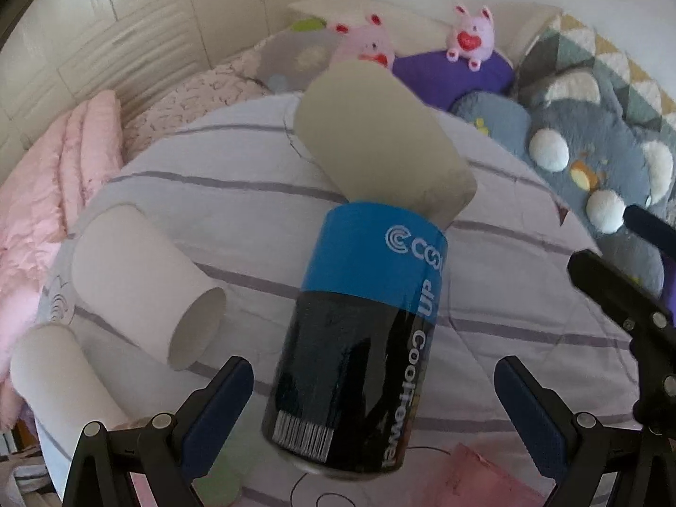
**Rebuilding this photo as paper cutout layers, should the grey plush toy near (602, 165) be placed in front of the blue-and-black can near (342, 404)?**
no

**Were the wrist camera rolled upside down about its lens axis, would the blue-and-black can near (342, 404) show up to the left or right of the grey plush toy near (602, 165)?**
right

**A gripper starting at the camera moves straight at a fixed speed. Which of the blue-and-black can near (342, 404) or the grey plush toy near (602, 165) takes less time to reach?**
the blue-and-black can

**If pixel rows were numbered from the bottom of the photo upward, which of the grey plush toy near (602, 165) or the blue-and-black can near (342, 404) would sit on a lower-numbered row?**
the blue-and-black can

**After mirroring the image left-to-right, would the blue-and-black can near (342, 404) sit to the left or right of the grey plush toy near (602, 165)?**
right

